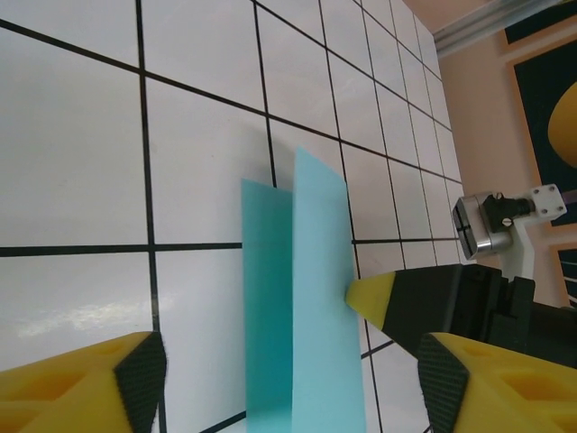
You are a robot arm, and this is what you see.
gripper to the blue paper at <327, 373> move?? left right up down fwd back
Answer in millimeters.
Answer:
right: 24 millimetres / down: 113 millimetres / forward: 87 millimetres
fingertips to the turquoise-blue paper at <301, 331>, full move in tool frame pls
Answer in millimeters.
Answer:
right: 7 millimetres / down: 79 millimetres / forward: 88 millimetres
